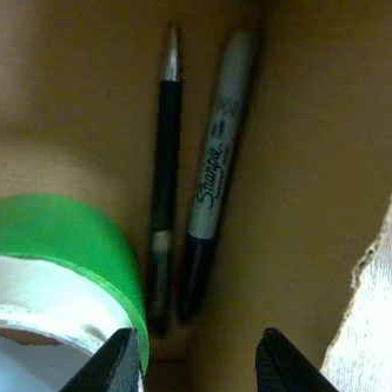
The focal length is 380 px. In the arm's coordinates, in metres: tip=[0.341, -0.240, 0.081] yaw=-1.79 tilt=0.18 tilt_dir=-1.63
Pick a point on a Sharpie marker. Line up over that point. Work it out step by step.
Sharpie marker: pixel (214, 165)
Spot straight below the gripper: (170, 209)
Error right in the picture ≈ 0.019 m
Error up in the picture ≈ 0.020 m
Picture right, in the arm's axes = (cos(yaw), sin(yaw)) = (cos(-1.79), sin(-1.79)) = (-0.217, -0.976)
Picture up, in the arm's axes = (-sin(yaw), cos(yaw)) = (0.976, -0.217)
Move = error right × picture right + error up × picture up = 0.019 × (-0.217, -0.976) + 0.020 × (0.976, -0.217) = (0.015, -0.023) m
New position = tip + move = (0.341, -0.240) + (0.015, -0.023) = (0.356, -0.263) m
Length of the move = √(0.015² + (-0.023)²) = 0.027 m
Lined up before the move (within 0.02 m)? 0.027 ≥ 0.02, so no
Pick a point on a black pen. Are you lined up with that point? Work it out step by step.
Black pen: pixel (166, 153)
Spot straight below the gripper: (170, 209)
Error right in the picture ≈ -0.001 m
Error up in the picture ≈ 0.025 m
Picture right, in the arm's axes = (cos(yaw), sin(yaw)) = (cos(-1.79), sin(-1.79)) = (-0.217, -0.976)
Picture up, in the arm's axes = (-sin(yaw), cos(yaw)) = (0.976, -0.217)
Move = error right × picture right + error up × picture up = -0.001 × (-0.217, -0.976) + 0.025 × (0.976, -0.217) = (0.025, -0.004) m
New position = tip + move = (0.341, -0.240) + (0.025, -0.004) = (0.366, -0.244) m
Length of the move = √(0.025² + (-0.004)²) = 0.025 m
Lined up (within 0.02 m)? 0.025 ≥ 0.02, so no
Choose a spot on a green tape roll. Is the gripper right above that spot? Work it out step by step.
Green tape roll: pixel (64, 240)
Spot straight below the gripper: (170, 209)
Error right in the picture ≈ -0.039 m
Error up in the picture ≈ 0.007 m, after correcting for the viewing angle (in raw pixels, the point is below the landing spot)
Picture right, in the arm's axes = (cos(yaw), sin(yaw)) = (cos(-1.79), sin(-1.79)) = (-0.217, -0.976)
Picture up, in the arm's axes = (-sin(yaw), cos(yaw)) = (0.976, -0.217)
Move = error right × picture right + error up × picture up = -0.039 × (-0.217, -0.976) + 0.007 × (0.976, -0.217) = (0.015, 0.037) m
New position = tip + move = (0.341, -0.240) + (0.015, 0.037) = (0.356, -0.203) m
Length of the move = √(0.015² + 0.037²) = 0.040 m
Lined up (within 0.02 m)? 0.040 ≥ 0.02, so no
